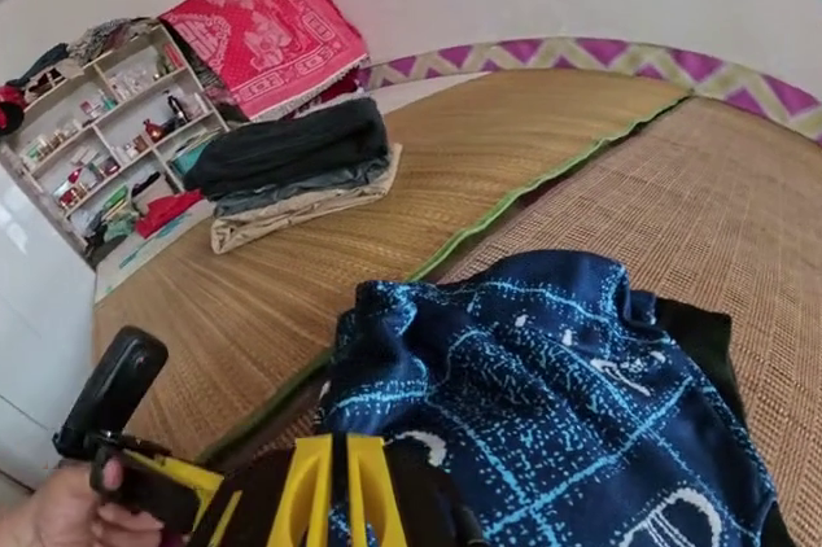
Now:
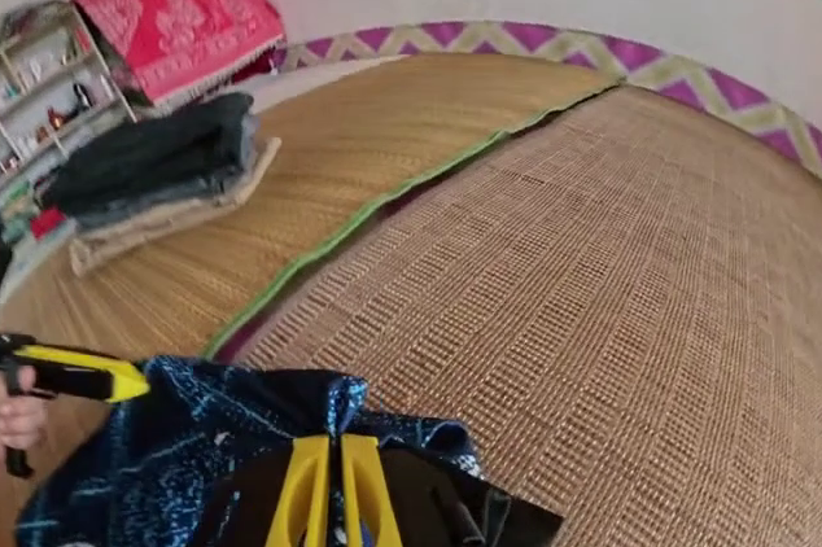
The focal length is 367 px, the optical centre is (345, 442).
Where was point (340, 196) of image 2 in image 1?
[480, 187]
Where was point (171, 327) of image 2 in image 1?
[343, 282]
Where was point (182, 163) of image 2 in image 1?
[324, 156]
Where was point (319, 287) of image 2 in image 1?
[485, 253]
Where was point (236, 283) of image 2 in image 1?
[404, 250]
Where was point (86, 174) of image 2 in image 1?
[234, 161]
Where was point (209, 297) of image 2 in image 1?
[378, 260]
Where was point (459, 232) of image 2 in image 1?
[591, 217]
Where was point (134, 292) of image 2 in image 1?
[290, 260]
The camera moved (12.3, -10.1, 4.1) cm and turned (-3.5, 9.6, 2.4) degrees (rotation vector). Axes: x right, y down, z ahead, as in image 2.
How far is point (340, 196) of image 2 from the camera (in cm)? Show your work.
Match in image 1: (480, 187)
Lens distortion: too large to triangulate
Depth ≈ 43.9 cm
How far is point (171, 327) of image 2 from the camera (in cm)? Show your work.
Match in image 1: (343, 282)
Lens distortion: too large to triangulate
Depth ≈ 39.5 cm
